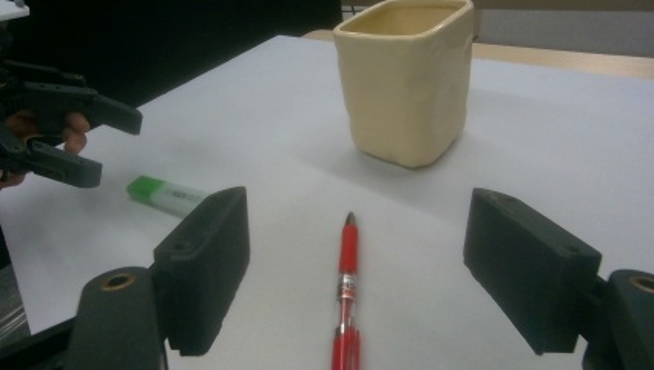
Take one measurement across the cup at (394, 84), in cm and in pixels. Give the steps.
True span ≈ 9.9 cm
Edges: (341, 84), (468, 84)
Apparent span = 468 − 341 = 127 px
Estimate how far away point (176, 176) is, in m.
0.347
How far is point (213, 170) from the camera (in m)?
0.342
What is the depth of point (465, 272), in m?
0.206
